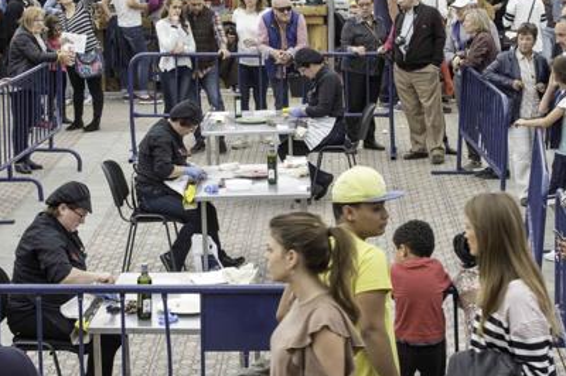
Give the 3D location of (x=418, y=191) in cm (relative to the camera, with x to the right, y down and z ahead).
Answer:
(134, 3, 1480)

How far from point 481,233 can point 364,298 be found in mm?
541

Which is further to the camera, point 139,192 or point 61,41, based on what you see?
point 61,41

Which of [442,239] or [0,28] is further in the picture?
[0,28]

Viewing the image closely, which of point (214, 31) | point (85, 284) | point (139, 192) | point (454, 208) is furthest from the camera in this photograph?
point (214, 31)

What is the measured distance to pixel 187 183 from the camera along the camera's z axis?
1159 cm

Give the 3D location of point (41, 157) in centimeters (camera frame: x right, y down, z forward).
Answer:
(-267, -34, 1641)

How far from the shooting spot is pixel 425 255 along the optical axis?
751 cm

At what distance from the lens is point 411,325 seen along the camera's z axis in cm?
757

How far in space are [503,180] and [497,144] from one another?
1.57ft

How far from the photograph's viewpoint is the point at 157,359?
9.88 m

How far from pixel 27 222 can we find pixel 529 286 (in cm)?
835

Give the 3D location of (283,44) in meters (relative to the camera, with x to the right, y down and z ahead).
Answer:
(0.01, -1.56, 16.20)

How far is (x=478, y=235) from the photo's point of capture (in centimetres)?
602

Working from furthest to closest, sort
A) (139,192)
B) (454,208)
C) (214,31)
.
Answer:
(214,31) → (454,208) → (139,192)

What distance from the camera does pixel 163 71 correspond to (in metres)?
16.4

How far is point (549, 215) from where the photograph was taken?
45.6ft

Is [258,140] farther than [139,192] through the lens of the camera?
Yes

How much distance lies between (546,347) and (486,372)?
28 centimetres

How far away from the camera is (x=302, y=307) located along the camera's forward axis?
5512 mm

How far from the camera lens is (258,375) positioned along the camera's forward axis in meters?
5.88

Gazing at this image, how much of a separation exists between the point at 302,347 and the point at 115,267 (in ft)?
22.7

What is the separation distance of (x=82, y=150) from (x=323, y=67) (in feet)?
12.8
